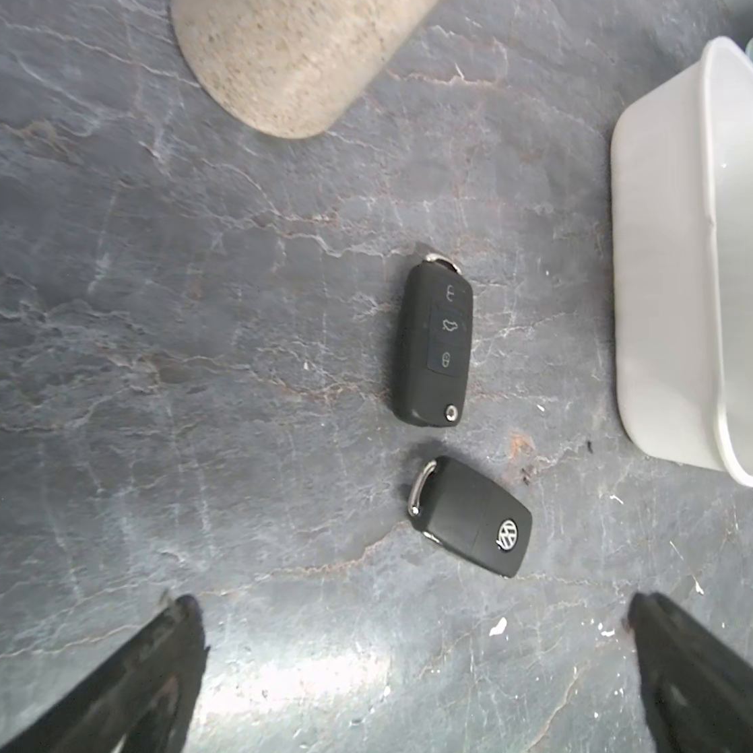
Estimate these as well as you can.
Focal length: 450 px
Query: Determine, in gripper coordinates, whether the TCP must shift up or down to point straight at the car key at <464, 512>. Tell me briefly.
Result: The gripper should go down.
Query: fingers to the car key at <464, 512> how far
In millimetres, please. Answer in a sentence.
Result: From the end effector fingertips to the car key at <464, 512> it is 96 mm.
